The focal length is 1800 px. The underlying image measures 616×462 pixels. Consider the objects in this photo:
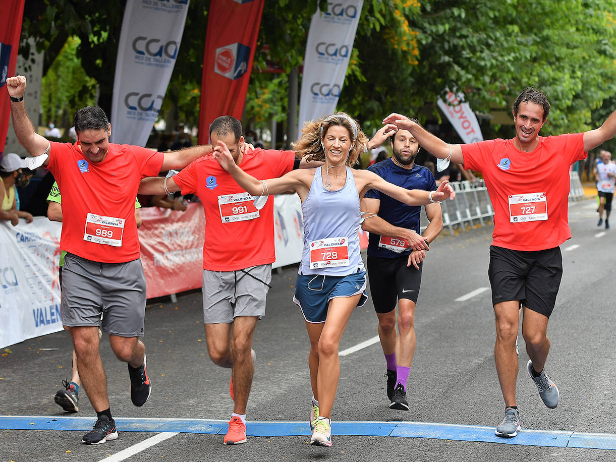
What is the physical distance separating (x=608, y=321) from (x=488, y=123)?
43.2 metres

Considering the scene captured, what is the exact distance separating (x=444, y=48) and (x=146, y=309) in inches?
772

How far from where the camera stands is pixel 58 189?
13236 mm

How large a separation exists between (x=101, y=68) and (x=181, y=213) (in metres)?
7.94

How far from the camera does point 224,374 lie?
15660mm

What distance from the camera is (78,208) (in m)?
11.7

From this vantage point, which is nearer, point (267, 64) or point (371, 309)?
point (371, 309)

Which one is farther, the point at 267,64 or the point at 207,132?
the point at 267,64

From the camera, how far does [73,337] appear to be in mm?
11789

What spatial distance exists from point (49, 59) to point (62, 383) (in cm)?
2206

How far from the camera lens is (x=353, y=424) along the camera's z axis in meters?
12.2

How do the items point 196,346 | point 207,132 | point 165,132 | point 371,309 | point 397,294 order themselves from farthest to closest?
point 165,132 > point 207,132 > point 371,309 > point 196,346 > point 397,294

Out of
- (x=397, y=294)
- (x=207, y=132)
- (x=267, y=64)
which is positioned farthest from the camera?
(x=267, y=64)

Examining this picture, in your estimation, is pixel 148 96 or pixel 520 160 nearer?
pixel 520 160

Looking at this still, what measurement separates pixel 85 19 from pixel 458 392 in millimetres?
11533

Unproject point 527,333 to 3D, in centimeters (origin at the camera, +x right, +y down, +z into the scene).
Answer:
(143, 67, 1171)

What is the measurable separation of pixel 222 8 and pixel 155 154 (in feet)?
45.3

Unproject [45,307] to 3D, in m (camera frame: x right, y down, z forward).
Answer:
(-2.83, 0.83, 19.37)

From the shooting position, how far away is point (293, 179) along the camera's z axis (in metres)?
11.5

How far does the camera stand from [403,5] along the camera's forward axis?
35.9 meters

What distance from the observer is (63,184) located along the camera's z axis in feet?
38.7

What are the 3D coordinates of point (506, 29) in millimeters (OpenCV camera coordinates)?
(4930, -5011, 44662)

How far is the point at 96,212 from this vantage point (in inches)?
462
